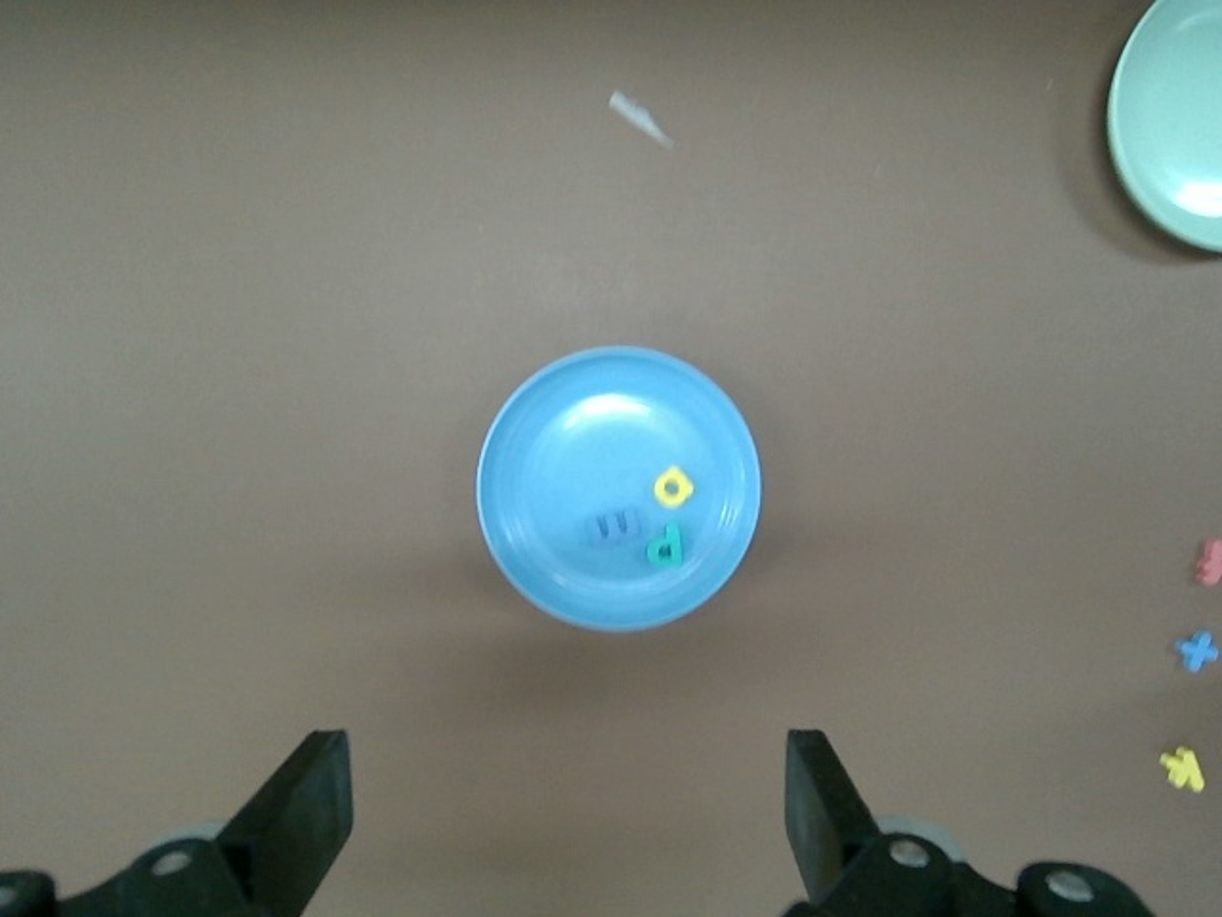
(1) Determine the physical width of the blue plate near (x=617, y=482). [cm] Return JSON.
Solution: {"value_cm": 19.7}
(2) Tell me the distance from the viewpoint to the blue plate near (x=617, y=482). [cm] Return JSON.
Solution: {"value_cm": 53.3}
